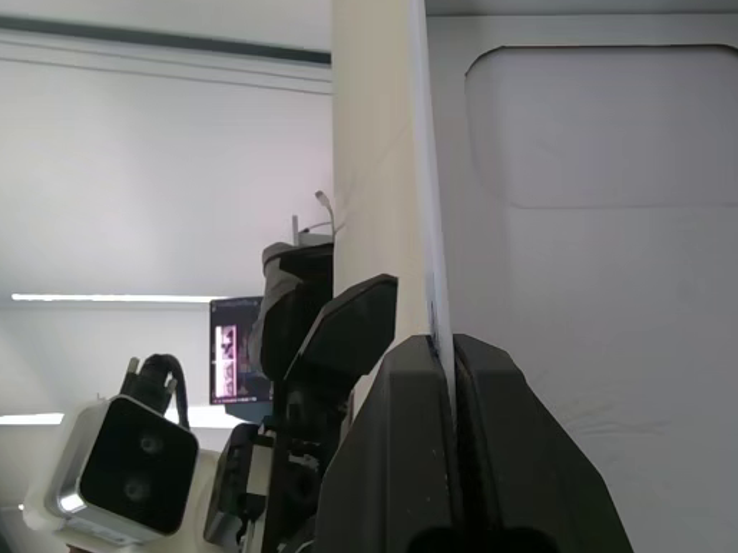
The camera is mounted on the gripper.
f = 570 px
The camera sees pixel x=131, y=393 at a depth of 20.6 cm.
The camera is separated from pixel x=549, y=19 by 19.8 cm.
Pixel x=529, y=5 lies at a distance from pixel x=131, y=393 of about 19.6 cm.
